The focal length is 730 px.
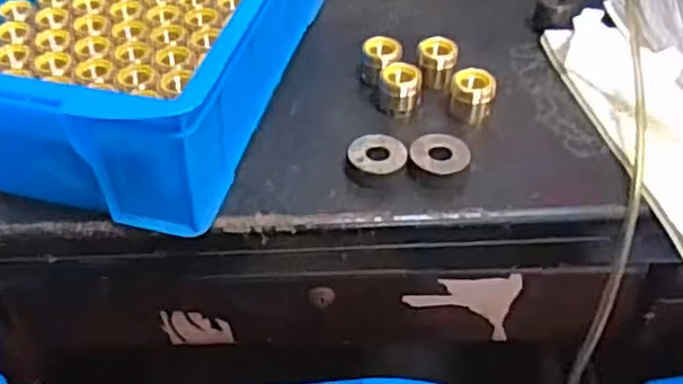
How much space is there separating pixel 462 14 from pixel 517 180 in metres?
0.211

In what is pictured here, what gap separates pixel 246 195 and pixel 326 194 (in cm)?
5.5

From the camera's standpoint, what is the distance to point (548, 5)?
0.633 meters

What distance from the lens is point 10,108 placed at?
0.400 m

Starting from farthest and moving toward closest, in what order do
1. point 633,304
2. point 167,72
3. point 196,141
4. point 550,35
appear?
point 633,304, point 550,35, point 167,72, point 196,141

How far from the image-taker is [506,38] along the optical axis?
0.636m

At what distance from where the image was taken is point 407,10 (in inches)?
26.28

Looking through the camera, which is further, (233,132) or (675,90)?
(675,90)

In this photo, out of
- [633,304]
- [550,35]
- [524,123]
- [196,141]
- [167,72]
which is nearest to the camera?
[196,141]

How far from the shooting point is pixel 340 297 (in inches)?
25.95

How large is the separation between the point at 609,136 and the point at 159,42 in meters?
0.329

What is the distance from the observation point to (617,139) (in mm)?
545

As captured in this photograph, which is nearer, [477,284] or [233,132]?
[233,132]

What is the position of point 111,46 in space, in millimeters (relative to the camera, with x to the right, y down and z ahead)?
(-168, -106, 512)

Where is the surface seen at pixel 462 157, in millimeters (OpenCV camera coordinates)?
(80, -24, 507)

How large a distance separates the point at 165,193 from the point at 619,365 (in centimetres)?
46.8

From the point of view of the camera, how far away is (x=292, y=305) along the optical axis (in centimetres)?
66.4

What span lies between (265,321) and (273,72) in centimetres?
24.3

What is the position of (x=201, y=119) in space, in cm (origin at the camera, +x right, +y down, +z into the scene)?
(-8.3, -4.2, 41.9)

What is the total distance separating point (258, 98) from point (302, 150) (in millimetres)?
53

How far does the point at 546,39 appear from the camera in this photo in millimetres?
623

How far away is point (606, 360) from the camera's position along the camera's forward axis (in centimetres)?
70.0

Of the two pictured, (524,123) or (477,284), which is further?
(477,284)
